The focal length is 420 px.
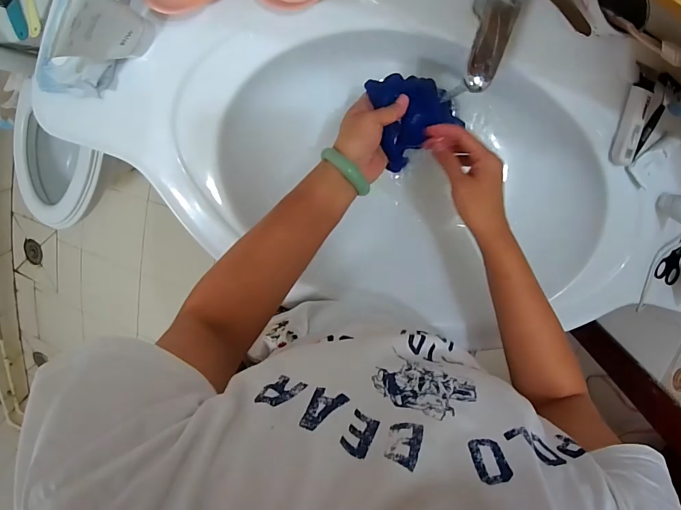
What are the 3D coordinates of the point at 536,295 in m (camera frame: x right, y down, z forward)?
(0.210, 0.047, 0.416)

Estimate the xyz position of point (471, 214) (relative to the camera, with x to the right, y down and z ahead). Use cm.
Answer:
(13.7, -4.1, 42.2)

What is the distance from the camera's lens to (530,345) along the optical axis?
0.39 metres

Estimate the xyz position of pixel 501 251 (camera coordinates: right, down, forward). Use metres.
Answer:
(0.168, -0.002, 0.416)

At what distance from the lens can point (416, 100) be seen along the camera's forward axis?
46.0 centimetres

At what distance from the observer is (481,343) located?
588 mm

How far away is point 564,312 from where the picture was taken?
1.932 feet

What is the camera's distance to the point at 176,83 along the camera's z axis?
46.2 centimetres

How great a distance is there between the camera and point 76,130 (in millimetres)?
485

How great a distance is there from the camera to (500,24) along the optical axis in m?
0.37

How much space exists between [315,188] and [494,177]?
0.628 ft

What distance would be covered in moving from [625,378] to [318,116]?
2.697ft

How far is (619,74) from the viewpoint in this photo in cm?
42.8

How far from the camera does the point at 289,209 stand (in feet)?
1.36

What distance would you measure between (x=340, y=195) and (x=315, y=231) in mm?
45

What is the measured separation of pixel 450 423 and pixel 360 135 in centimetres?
29.5
